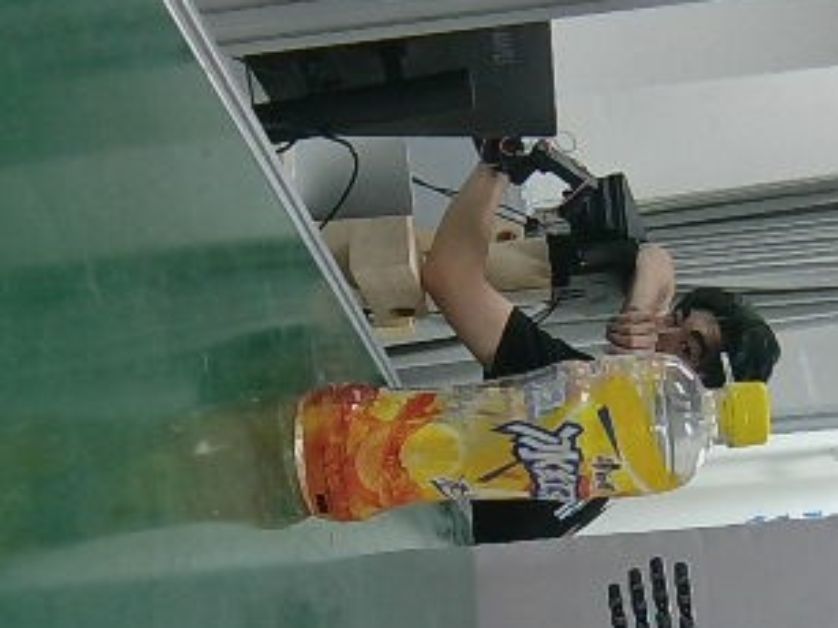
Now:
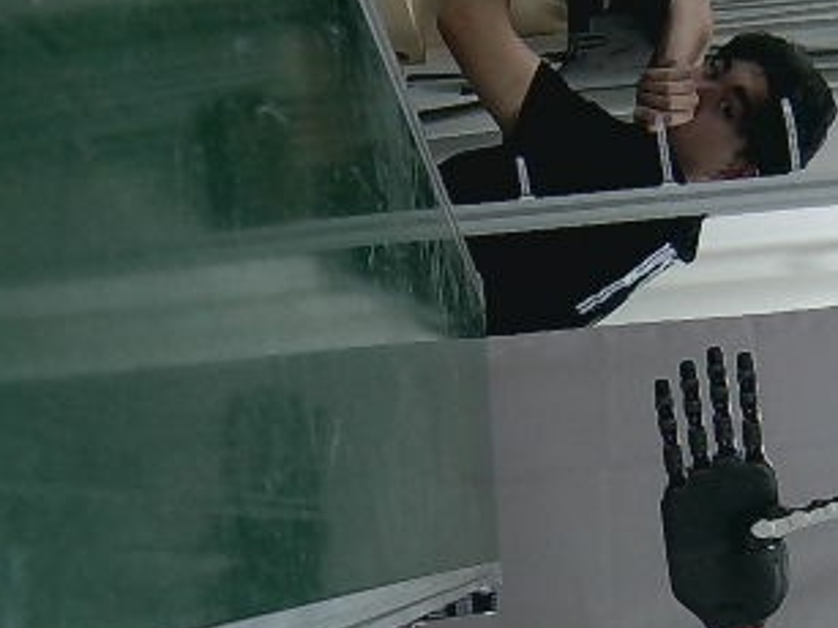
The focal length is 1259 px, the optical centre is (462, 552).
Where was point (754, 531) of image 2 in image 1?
out of view
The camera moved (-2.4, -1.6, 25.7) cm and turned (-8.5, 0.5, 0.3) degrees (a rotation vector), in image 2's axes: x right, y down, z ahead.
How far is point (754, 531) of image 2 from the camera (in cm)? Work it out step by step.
Match in image 1: out of view, so can't triangulate
Estimated depth ≈ 113.0 cm
